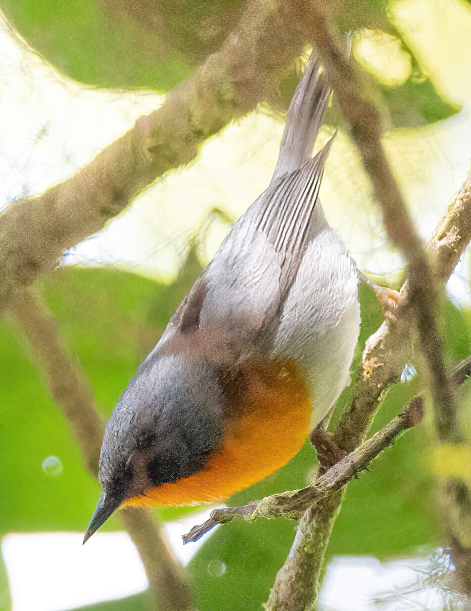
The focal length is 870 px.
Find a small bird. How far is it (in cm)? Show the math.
Position in the image: (245, 346)
Opposite edges: (83, 540), (325, 78)
Span in the image = √((325 - 83)² + (540 - 78)²) = 522 px
Actual span ≈ 11.3 cm
Distance from the camera = focal length × actual span / span in the image = 870 × 11.3 / 522 = 18.8 cm
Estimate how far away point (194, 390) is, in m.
0.187
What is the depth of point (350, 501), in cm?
18.9
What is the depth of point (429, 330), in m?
0.180
